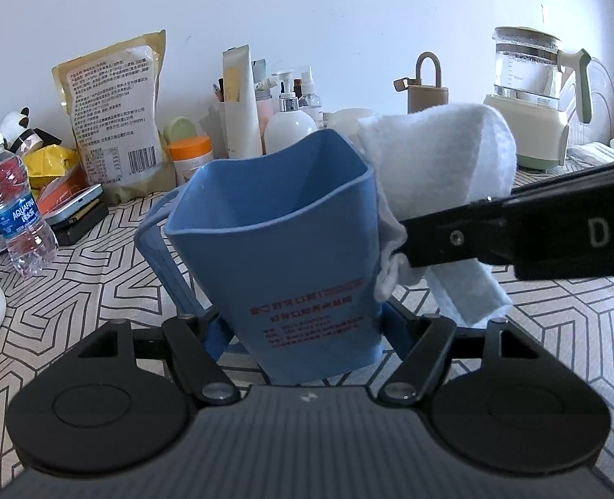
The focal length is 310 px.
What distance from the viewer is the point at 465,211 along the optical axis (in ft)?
0.27

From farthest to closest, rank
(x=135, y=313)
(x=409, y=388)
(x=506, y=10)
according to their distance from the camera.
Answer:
1. (x=506, y=10)
2. (x=135, y=313)
3. (x=409, y=388)

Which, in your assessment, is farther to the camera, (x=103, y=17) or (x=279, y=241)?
(x=103, y=17)

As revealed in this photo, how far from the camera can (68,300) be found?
7.35 inches

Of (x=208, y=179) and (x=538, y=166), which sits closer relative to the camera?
(x=208, y=179)

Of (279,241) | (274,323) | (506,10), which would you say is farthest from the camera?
(506,10)

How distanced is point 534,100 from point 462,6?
36.2cm

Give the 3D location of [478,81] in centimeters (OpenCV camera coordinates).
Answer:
(40.1, -38.6, 56.5)

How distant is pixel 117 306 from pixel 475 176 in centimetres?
21.8

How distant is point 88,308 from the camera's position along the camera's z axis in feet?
0.59

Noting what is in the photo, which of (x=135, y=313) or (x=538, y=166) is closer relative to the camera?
(x=135, y=313)

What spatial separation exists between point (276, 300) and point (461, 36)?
712 millimetres

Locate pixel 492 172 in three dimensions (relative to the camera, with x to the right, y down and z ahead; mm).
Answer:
(59, -24, 84)

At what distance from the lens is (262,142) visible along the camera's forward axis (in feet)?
1.19

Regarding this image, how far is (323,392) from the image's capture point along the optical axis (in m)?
0.06

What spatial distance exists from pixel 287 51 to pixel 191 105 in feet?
0.57

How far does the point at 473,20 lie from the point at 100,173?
781 mm

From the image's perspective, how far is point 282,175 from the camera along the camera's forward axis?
0.460 feet

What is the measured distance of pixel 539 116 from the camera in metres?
0.30

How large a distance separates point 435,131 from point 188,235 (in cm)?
7.9

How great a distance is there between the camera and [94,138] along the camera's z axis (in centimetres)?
29.0

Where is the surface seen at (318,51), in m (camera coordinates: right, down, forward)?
(0.020, -0.325, 0.437)

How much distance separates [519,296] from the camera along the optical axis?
0.17m
